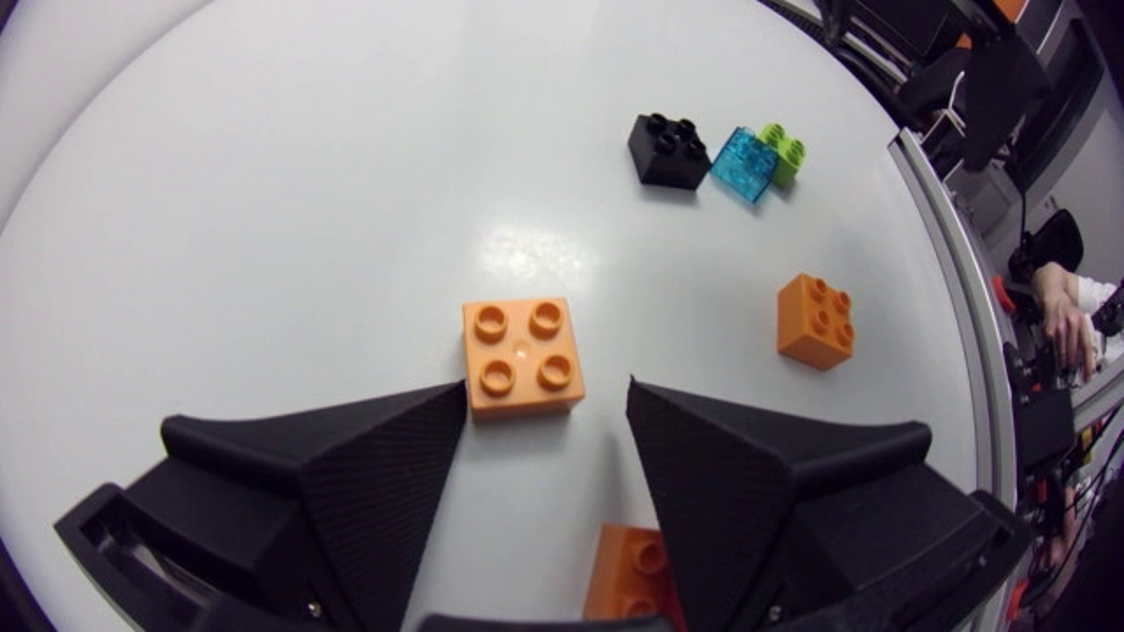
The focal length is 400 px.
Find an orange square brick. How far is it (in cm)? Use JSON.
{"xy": [524, 357], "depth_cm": 10.9}
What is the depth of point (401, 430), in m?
0.081
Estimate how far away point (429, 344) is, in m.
0.125
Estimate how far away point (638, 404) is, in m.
0.115
